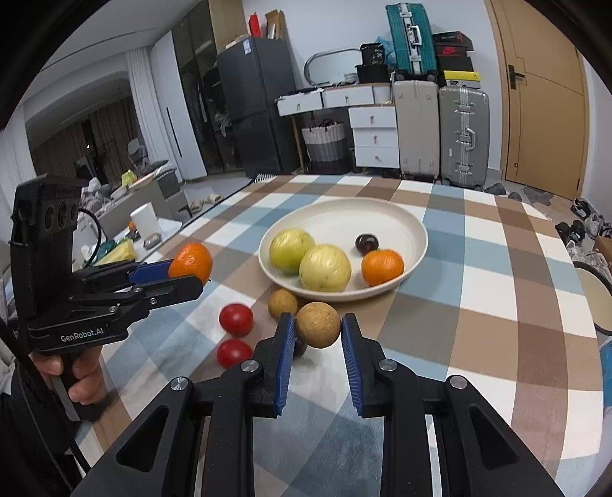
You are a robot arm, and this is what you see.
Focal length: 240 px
At which pixel can you see the plate, and how far away, in inches?
Answer:
(416,229), 10.2 inches
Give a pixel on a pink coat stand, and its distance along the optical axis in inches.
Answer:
I can't tell, because I don't see any pink coat stand.
Could you estimate how far the dark chestnut-like fruit @ (367,243) is from the camera?
Answer:
9.8 inches.
Point to a small tan round fruit.
Answer:
(318,325)
